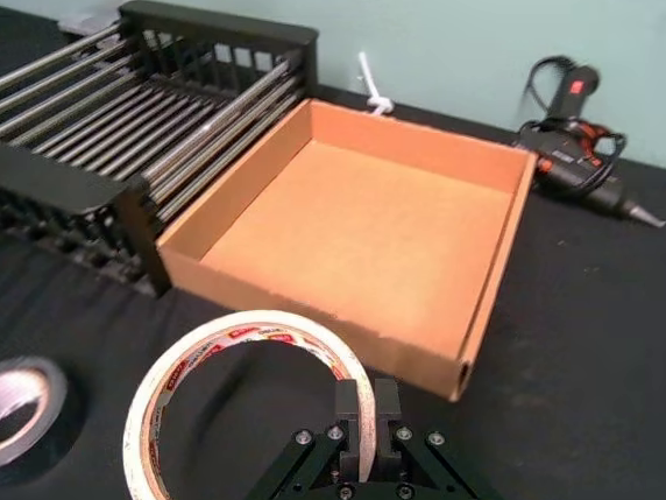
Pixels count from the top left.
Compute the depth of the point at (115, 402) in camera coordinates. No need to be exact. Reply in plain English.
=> From the viewpoint of this photo, the point at (115, 402) is 10 in away.
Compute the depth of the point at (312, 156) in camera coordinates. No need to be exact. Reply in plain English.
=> From the viewpoint of this photo, the point at (312, 156) is 16 in away.
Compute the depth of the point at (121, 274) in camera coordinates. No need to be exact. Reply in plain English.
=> From the viewpoint of this photo, the point at (121, 274) is 12 in away.
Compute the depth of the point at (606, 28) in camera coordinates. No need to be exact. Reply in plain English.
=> From the viewpoint of this photo, the point at (606, 28) is 14 in away.
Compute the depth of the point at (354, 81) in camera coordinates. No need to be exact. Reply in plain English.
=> From the viewpoint of this photo, the point at (354, 81) is 20 in away.
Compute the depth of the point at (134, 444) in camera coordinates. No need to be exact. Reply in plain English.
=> From the viewpoint of this photo, the point at (134, 444) is 7 in away.
